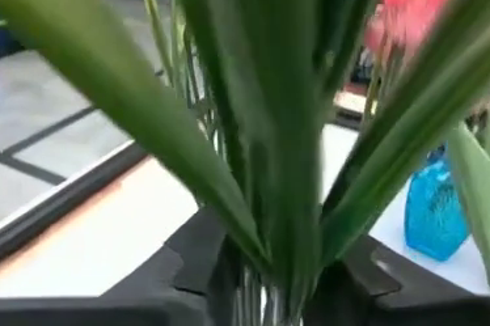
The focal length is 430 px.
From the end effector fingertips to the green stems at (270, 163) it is 4 cm.
